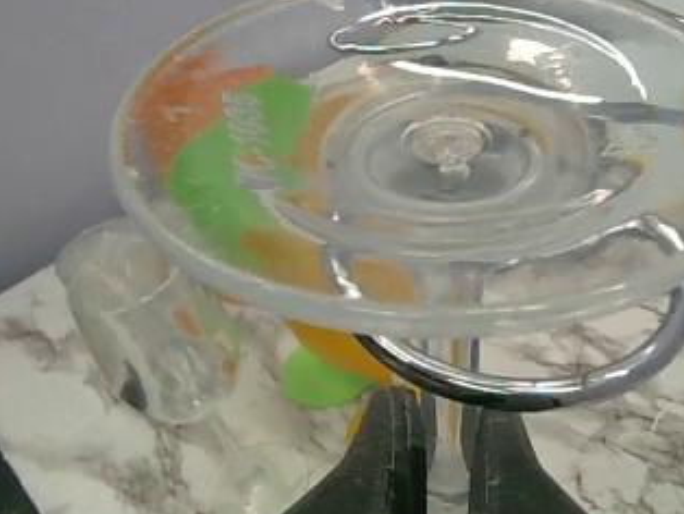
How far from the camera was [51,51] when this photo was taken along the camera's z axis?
0.80 m

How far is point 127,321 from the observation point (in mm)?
449

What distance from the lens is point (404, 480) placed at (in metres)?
0.10

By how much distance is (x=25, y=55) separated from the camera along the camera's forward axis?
790 millimetres

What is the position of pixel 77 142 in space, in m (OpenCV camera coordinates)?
(-0.238, -0.104, 0.842)

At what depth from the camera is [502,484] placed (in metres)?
0.10

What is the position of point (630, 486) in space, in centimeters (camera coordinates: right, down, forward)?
(16.1, 12.9, 45.4)

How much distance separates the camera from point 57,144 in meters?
0.83

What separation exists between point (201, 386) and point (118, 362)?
0.145 ft

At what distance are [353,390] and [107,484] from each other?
0.17 meters

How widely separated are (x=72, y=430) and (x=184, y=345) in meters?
0.22

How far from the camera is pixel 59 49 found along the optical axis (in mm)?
804

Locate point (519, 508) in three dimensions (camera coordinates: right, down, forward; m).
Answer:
(0.019, 0.027, 0.088)

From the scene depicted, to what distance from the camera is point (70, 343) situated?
720 millimetres

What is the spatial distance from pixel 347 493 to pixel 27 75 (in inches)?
30.37

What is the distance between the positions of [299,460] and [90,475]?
14.7cm

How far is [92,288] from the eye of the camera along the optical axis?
455mm
